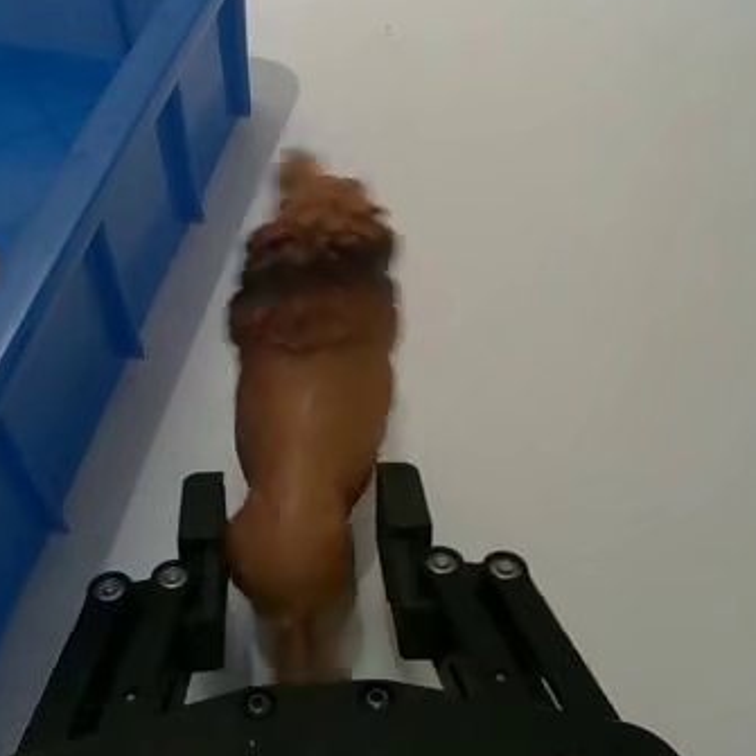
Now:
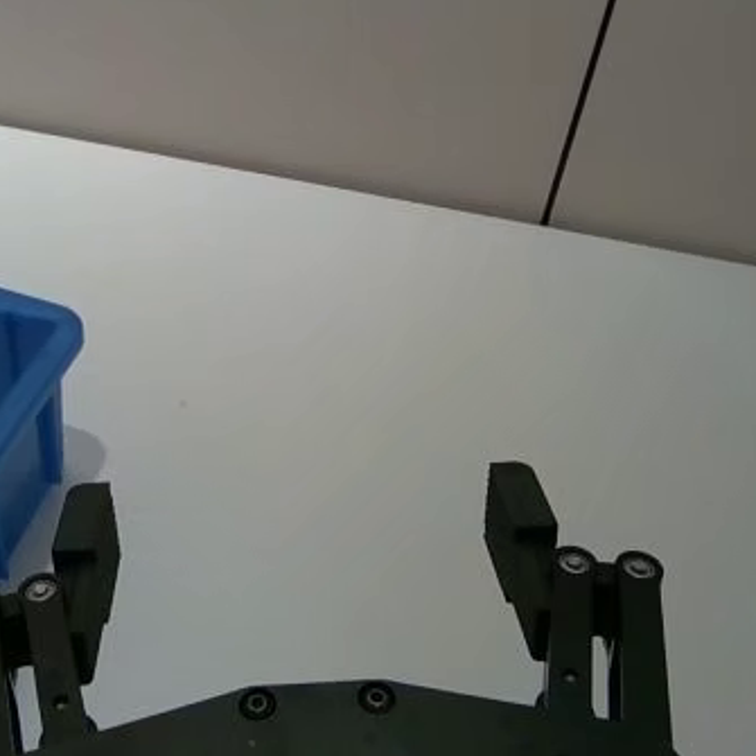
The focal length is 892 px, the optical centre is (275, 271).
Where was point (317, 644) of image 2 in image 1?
[607, 291]
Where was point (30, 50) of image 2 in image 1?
out of view
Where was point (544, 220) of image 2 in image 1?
out of view
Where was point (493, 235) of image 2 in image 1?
out of view
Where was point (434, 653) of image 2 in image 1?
out of view
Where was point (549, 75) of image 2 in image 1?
out of view
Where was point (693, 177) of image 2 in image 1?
out of view
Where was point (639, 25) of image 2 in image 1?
out of view
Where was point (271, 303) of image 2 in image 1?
out of view
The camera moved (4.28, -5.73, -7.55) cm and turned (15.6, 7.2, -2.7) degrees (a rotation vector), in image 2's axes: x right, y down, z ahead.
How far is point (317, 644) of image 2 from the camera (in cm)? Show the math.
Match in image 1: (607, 291)
Lens distortion: small
Without the rotation = (607, 291) rotated by (-15.6, -7.2, 2.7) degrees = (489, 550)
Shift in x = 489 − 317 = 172 px
Pixels from centre = 489 − 275 = 214 px
Depth = (focal length × move right − pixels from centre × move ahead) / shift = (892 × 4.28 − 214 × (-7.55)) / 172 = (3817.76 − (-1615.7)) / 172 = 5433.46 / 172 = 31.6 cm
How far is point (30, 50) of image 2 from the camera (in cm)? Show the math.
Match in image 1: out of view, so can't triangulate
Depth by eye ≈ 57.2 cm
